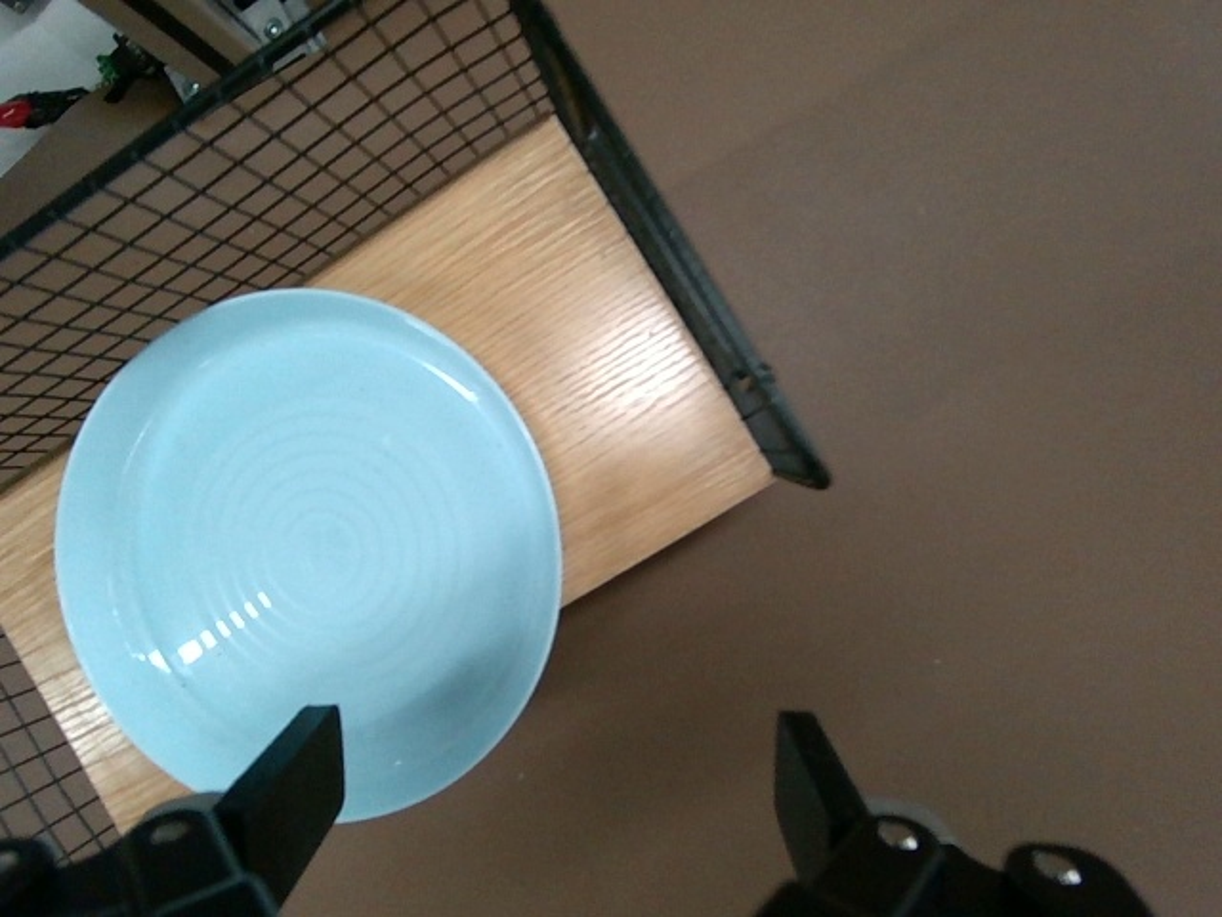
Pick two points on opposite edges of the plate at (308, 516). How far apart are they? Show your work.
True size ≈ 17.6 cm
Edges: (62, 496), (558, 603)
Size in the image = sqrt((558 - 62)^2 + (603 - 496)^2) = 507 px
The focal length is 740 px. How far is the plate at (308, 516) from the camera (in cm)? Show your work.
Depth = focal length * true size / size in the image = 740 * 17.6 / 507 = 25.7 cm
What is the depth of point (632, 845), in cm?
42.8
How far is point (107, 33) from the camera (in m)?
0.440
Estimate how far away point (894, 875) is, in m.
0.096
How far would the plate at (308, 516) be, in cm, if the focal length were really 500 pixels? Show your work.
Depth = focal length * true size / size in the image = 500 * 17.6 / 507 = 17.4 cm
